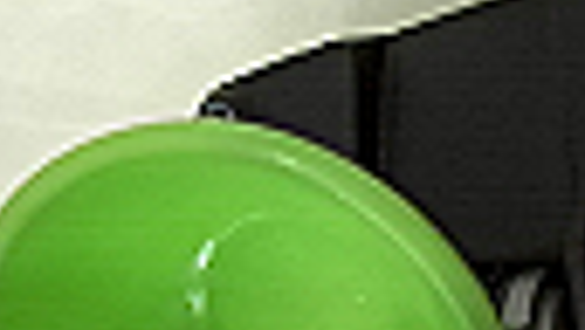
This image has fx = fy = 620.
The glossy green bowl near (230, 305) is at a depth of 0.17 meters.
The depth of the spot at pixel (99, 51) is 1.13 meters.
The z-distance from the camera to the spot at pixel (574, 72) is 0.42 meters.
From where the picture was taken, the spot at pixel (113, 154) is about 0.14 meters away.
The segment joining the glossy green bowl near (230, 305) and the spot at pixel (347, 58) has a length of 0.45 meters.
